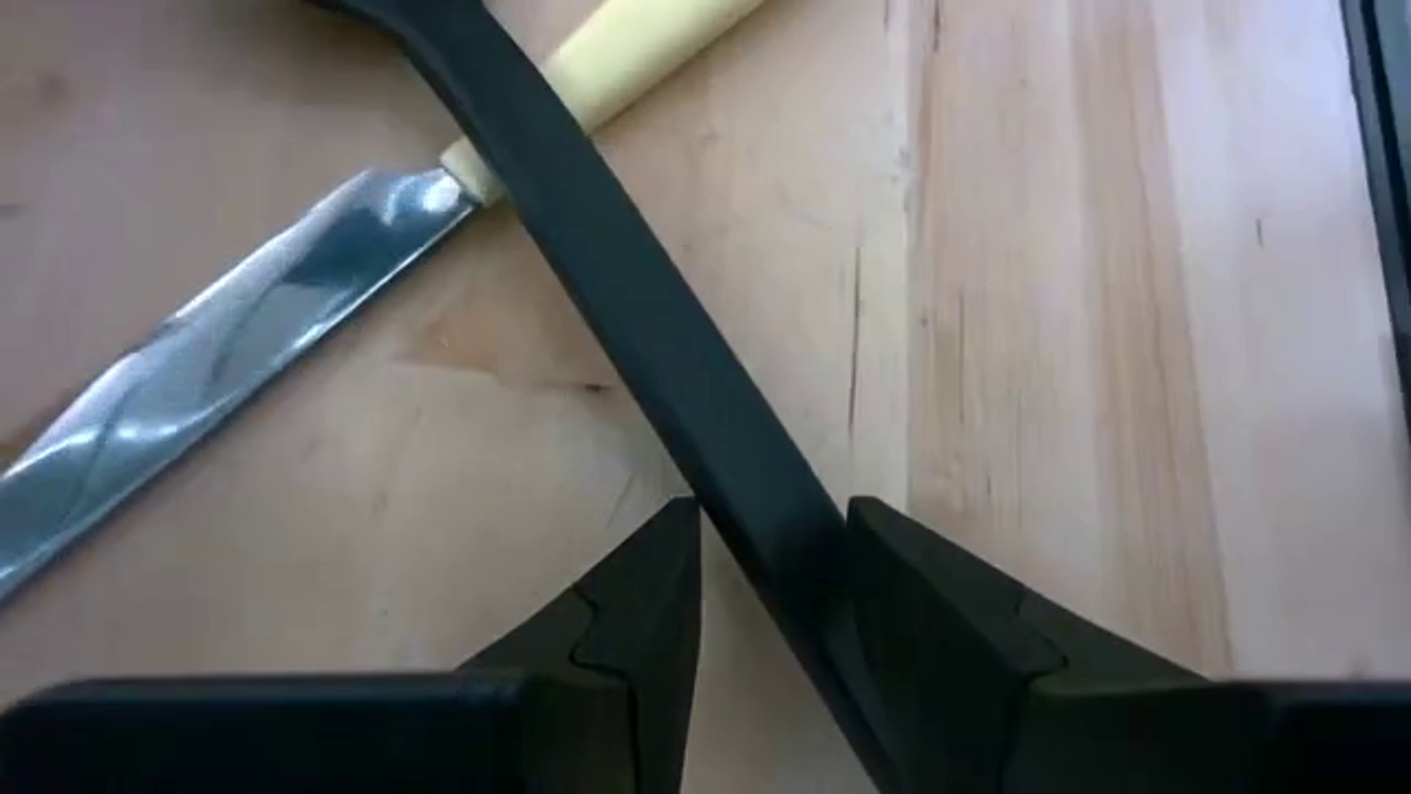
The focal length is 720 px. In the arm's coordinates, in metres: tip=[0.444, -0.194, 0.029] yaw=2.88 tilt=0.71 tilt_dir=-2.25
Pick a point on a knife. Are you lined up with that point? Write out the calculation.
Knife: at (221, 378)
Where the gripper would land, going straight down: (777, 528)
Error right in the image: about -0.080 m
Error up in the image: about 0.018 m
Image right, in the arm's axes = (cos(yaw), sin(yaw)) = (cos(2.88), sin(2.88)) = (-0.966, 0.259)
Image up, in the arm's axes = (-sin(yaw), cos(yaw)) = (-0.259, -0.966)
Move = error right * image right + error up * image up = -0.080 * (-0.966, 0.259) + 0.018 * (-0.259, -0.966) = (0.073, -0.038) m
Goal = tip + move = (0.444, -0.194) + (0.073, -0.038) = (0.517, -0.232) m
Distance to move = sqrt(0.073^2 + (-0.038)^2) = 0.082 m
Lined up (within 0.02 m)? 0.082 >= 0.02, so no
